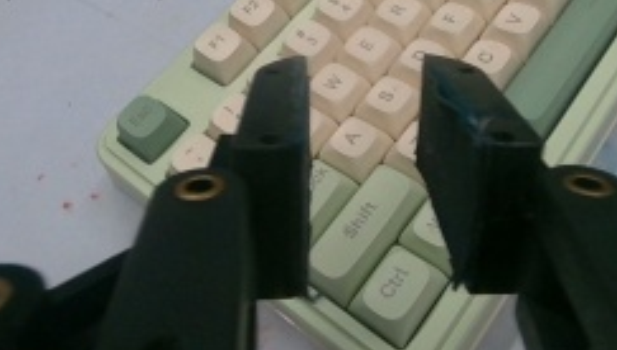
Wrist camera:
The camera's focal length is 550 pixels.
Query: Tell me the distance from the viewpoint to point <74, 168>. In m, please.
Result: Around 0.238 m.
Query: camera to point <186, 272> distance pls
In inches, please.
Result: Around 2.5 in.
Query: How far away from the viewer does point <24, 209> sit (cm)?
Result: Around 23.4 cm.
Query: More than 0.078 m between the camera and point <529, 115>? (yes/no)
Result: Yes.
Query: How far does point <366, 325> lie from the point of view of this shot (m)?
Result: Around 0.150 m.
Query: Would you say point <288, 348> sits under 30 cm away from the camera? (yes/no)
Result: Yes.
